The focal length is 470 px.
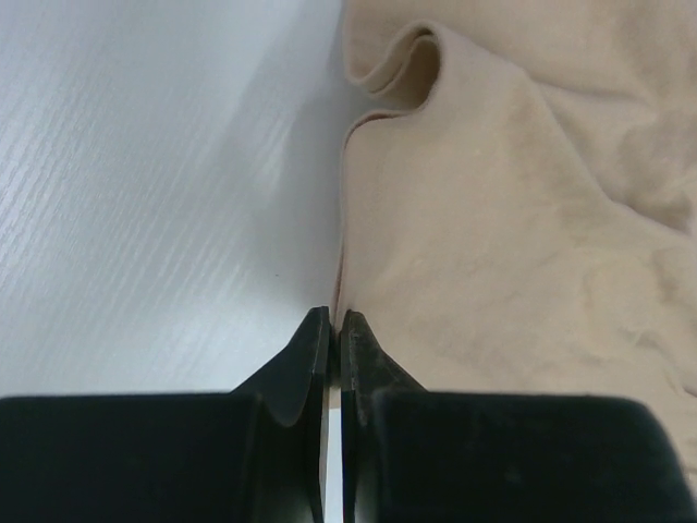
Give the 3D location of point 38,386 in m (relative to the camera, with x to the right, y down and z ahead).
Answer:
(-0.120, 0.048, 0.178)

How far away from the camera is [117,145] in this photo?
0.534ft

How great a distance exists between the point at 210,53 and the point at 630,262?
211 mm

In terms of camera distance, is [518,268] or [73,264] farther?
[518,268]

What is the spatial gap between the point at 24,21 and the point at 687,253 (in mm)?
287

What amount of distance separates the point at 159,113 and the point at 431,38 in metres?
0.102

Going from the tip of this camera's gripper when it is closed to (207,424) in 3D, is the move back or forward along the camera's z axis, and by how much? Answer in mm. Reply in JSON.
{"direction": "back", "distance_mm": 117}

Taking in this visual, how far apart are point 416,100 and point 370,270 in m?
0.070

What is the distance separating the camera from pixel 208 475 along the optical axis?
0.100 ft

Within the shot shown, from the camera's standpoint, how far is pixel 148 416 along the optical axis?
33 mm

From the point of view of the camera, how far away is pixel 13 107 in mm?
151

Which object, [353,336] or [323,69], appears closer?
[353,336]

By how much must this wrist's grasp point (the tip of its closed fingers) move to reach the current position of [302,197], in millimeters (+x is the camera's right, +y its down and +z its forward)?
(-13, -44, 38)

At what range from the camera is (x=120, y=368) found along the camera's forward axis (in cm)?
18.6

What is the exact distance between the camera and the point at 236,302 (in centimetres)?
19.2

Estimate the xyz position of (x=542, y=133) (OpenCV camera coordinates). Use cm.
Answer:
(8.0, -5.3, 19.5)

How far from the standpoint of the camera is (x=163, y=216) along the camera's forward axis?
0.571ft

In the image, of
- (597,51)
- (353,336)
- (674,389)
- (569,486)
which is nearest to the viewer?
(569,486)

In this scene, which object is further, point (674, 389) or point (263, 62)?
point (674, 389)

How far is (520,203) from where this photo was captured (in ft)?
0.683

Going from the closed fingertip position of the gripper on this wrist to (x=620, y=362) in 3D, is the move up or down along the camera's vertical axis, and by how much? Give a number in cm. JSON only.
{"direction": "down", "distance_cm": 3.6}

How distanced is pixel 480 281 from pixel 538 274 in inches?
1.20

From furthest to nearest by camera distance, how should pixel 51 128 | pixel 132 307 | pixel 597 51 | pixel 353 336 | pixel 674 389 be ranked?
pixel 674 389 > pixel 597 51 > pixel 132 307 > pixel 51 128 > pixel 353 336

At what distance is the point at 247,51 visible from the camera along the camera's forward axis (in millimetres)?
166

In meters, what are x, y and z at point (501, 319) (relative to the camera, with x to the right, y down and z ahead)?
(0.074, 0.028, 0.227)

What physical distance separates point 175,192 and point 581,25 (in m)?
0.179

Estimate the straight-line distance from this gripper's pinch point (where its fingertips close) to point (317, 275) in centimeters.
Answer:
5.1
